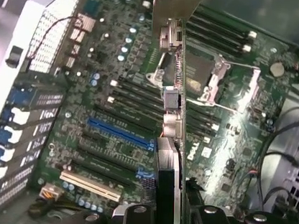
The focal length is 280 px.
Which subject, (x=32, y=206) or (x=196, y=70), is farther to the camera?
(x=196, y=70)

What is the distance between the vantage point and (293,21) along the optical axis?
0.307 m

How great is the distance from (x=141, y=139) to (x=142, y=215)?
0.287 m

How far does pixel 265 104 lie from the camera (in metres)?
0.393

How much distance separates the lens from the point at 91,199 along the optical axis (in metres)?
0.400

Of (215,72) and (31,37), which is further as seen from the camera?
(215,72)

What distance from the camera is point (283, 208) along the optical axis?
1.117ft

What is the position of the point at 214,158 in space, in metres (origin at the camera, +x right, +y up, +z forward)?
(0.091, -0.065, 0.397)

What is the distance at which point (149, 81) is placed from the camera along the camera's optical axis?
391mm

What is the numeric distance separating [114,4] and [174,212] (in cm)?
32.6

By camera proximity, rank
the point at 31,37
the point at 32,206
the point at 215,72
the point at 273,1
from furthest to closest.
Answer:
1. the point at 215,72
2. the point at 32,206
3. the point at 273,1
4. the point at 31,37

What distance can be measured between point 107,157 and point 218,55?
0.208 m

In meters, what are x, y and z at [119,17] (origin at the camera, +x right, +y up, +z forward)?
(-0.041, 0.130, 0.387)

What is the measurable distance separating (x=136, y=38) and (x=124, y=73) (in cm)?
5.1

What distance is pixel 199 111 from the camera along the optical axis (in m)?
0.392

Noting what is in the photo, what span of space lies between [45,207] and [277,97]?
0.338 meters

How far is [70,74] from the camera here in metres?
0.390

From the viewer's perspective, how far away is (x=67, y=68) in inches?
15.16

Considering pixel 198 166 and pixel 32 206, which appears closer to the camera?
pixel 32 206

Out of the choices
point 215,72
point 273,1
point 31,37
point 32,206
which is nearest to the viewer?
point 31,37

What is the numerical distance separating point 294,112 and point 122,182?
26.5cm

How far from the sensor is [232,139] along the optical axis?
39.6cm

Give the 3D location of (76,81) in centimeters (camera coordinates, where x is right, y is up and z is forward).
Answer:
(-10.2, 4.2, 39.2)
